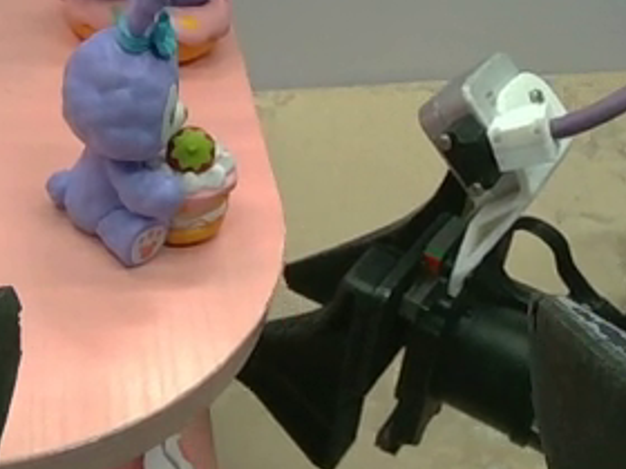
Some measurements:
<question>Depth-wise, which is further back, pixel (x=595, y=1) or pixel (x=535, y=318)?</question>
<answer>pixel (x=595, y=1)</answer>
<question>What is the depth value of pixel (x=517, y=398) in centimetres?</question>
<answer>32.3</answer>
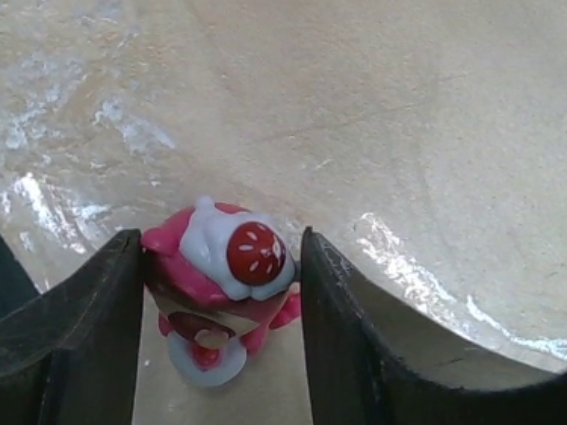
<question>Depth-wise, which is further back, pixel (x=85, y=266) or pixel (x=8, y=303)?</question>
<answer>pixel (x=8, y=303)</answer>
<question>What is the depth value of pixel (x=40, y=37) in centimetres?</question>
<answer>19.4</answer>
